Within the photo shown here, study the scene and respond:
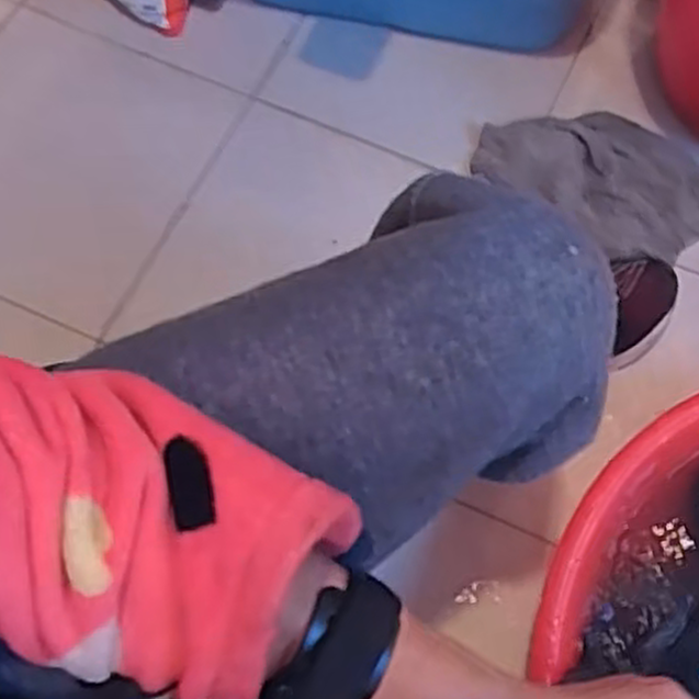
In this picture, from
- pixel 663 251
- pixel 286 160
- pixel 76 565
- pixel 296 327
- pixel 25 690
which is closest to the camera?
pixel 76 565

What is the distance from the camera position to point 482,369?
1.086 feet

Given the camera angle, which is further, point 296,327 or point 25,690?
point 25,690

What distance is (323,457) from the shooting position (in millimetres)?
360

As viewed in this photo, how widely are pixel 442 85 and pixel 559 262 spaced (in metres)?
0.65

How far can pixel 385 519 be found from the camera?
386 millimetres

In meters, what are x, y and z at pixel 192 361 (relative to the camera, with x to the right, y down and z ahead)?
(-0.063, 0.004, 0.373)

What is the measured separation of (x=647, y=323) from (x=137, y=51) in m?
0.66

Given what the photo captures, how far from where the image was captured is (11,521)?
0.30 meters

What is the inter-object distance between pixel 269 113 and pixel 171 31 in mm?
155

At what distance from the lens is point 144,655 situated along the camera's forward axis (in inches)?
13.54

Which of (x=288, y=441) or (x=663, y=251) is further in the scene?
(x=663, y=251)

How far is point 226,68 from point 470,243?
0.74 metres

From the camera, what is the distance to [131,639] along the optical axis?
33.7cm

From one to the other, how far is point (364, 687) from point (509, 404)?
12.4cm

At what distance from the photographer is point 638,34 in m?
0.95

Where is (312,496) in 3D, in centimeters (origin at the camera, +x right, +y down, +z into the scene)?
(-1.1, 5.1, 31.6)

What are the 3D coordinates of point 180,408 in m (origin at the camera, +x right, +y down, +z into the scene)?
(-0.062, 0.021, 0.346)

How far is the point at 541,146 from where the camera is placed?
0.85 m

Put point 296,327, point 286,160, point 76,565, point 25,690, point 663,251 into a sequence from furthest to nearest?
point 286,160
point 663,251
point 25,690
point 296,327
point 76,565

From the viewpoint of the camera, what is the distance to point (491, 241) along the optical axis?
333mm

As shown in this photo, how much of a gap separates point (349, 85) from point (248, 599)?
30.04 inches
